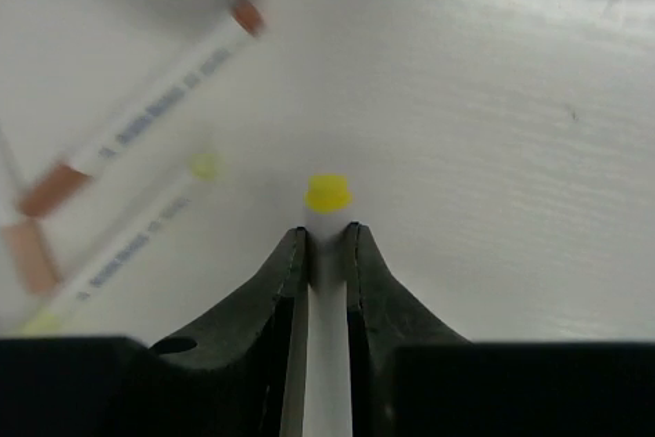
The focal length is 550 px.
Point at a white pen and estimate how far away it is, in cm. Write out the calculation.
Location: (143, 112)
Edges: (130, 100), (153, 125)
Size in the image = √((153 - 130)² + (125 - 100)²) = 34 px
Physical size ≈ 1.3 cm
Distance = focal length × physical size / size in the image = 550 × 1.3 / 34 = 21.0 cm
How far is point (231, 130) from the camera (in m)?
0.210
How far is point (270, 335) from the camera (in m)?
0.080
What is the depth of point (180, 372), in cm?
4.3
